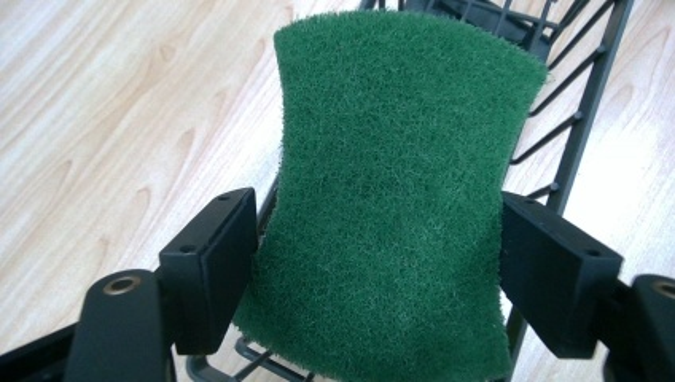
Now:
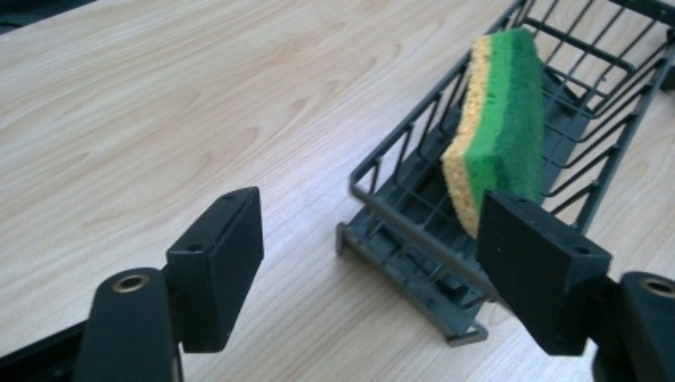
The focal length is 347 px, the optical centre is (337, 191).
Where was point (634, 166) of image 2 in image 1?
[614, 95]
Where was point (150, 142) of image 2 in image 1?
[36, 243]
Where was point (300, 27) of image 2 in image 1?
[161, 23]
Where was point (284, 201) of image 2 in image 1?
hidden
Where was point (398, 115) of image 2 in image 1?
hidden
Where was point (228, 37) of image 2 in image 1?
[80, 68]
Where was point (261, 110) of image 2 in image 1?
[146, 161]
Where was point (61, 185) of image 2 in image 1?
out of view
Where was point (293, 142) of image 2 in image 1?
[193, 193]
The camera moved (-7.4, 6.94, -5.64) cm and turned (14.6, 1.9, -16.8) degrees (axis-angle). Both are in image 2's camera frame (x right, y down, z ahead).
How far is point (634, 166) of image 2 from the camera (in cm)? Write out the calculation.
Same point in image 1: (614, 95)
Lens distortion: small
Corrected for the turn = (614, 95) rotated by (-14.6, -1.9, 16.8) degrees = (596, 265)
Shift in y = 265 - 166 = 99 px
Pixels from centre = 265 - 191 = 74 px
Depth = (focal length · move down - pixels from centre · move ahead) / shift = (347 · 6.94 - 74 · (-5.64)) / 99 = (2408.18 - (-417.36)) / 99 = 2825.54 / 99 = 28.5 cm
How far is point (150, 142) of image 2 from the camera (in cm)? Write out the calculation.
Same point in image 1: (36, 243)
Lens distortion: small
Corrected for the turn = (36, 243) rotated by (-14.6, -1.9, 16.8) degrees = (-13, 240)
Shift in x = -13 - 150 = -163 px
Pixels from centre = -13 - 337 = -350 px
Depth = (focal length · move right - pixels from centre · move ahead) / shift = (347 · (-7.4) - (-350) · (-5.64)) / (-163) = (-2567.8 - 1974) / (-163) = -4541.8 / (-163) = 27.9 cm
